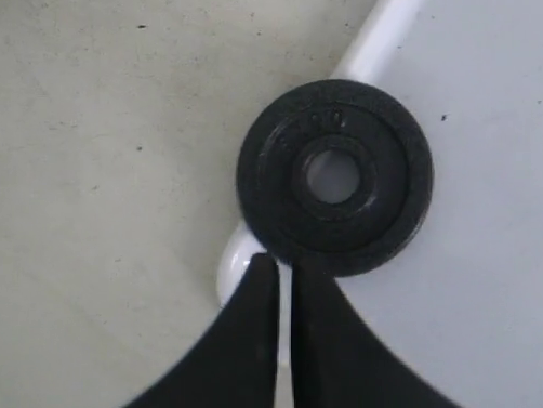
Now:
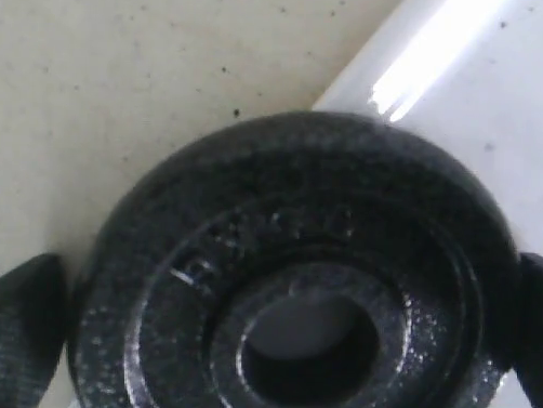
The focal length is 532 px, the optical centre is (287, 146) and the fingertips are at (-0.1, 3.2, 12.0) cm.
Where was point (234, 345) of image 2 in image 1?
[301, 170]
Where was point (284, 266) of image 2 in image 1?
[318, 136]
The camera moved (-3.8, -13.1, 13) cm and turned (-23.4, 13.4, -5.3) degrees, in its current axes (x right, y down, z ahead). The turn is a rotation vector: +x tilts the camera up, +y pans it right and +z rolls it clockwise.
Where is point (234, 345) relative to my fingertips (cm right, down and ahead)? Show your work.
Match in image 1: (301, 170)
Lens distortion: small
With the camera's turn undone = (301, 170) rotated by (23.4, -13.4, 5.3) degrees = (178, -64)
Disparity in y = -64 − 345 = -409 px
Pixels from centre = -64 − 146 = -210 px
Depth = (focal length × move down − pixels from centre × move ahead) ÷ disparity = (532 × (-13.1) − (-210) × 13) ÷ (-409) = (-6969.2 − (-2730)) ÷ (-409) = -4239.2 ÷ (-409) = 10.4 cm
Right of the camera = (x − centre x) × depth ÷ focal length = (234 − 287) × 10.4 ÷ 532 = -1.0 cm
Down from the camera = (y − centre y) × depth ÷ focal length = (345 − 146) × 10.4 ÷ 532 = 3.9 cm
Offset = (right, down, depth) − fingertips = (-1.0, 3.9, 10.4) − (-0.1, 3.2, 12.0) = (-0.9, 0.7, -1.6) cm
Between the fingers? yes
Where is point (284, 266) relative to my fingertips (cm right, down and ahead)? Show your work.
Match in image 1: (318, 136)
Lens distortion: small
With the camera's turn undone = (318, 136) rotated by (23.4, -13.4, 5.3) degrees = (200, -102)
Disparity in y = -102 − 266 = -368 px
Pixels from centre = -102 − 146 = -248 px
Depth = (focal length × move down − pixels from centre × move ahead) ÷ disparity = (532 × (-13.1) − (-248) × 13) ÷ (-368) = (-6969.2 − (-3224)) ÷ (-368) = -3745.2 ÷ (-368) = 10.2 cm
Right of the camera = (x − centre x) × depth ÷ focal length = (284 − 287) × 10.2 ÷ 532 = -0.1 cm
Down from the camera = (y − centre y) × depth ÷ focal length = (266 − 146) × 10.2 ÷ 532 = 2.3 cm
Offset = (right, down, depth) − fingertips = (-0.1, 2.3, 10.2) − (-0.1, 3.2, 12.0) = (0.0, -0.9, -1.8) cm
Between the fingers? maybe
